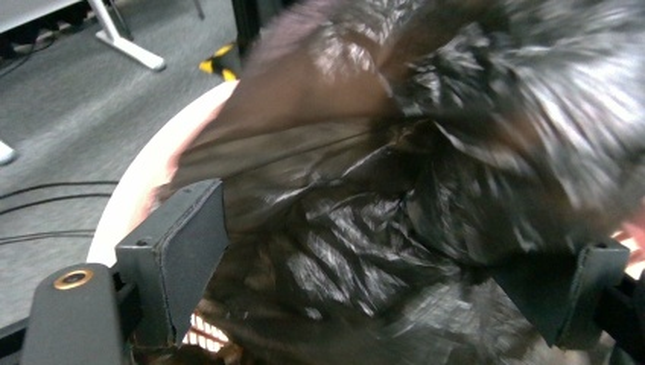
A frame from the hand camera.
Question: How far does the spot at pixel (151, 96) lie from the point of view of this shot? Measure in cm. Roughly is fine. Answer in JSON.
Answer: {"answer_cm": 155}

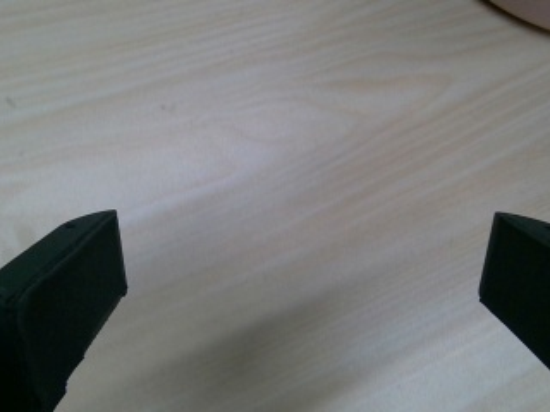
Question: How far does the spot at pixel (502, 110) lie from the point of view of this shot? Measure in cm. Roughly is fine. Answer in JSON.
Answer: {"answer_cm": 19}

